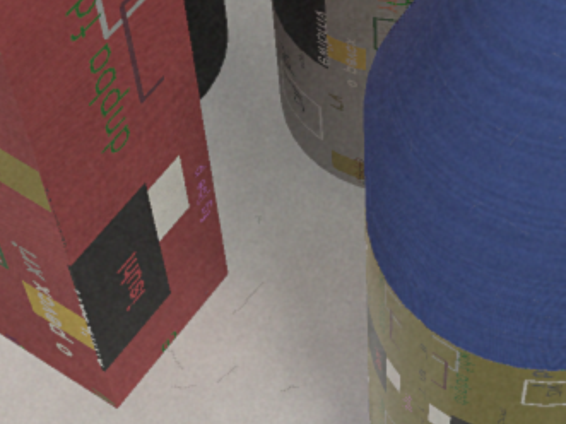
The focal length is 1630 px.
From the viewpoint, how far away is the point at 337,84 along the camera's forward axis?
1.546 ft

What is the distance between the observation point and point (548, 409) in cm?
33.4

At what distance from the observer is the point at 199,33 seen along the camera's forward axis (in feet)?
1.69

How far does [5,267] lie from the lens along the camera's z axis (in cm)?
44.5

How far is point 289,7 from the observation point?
46.1 cm
